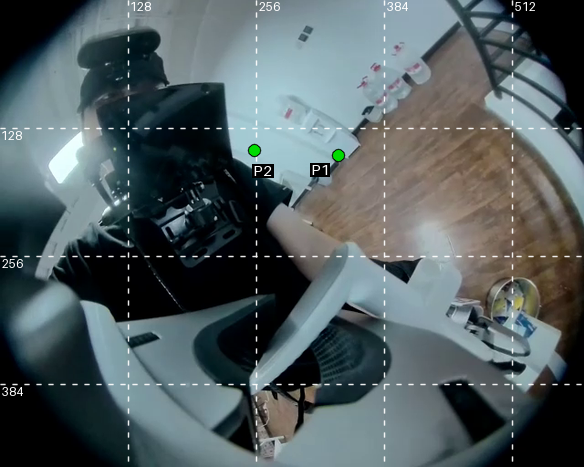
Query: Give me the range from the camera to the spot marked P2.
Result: 2.05 m
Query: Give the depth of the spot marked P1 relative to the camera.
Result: 2.04 m
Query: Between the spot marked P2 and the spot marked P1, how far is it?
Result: 1.38 m
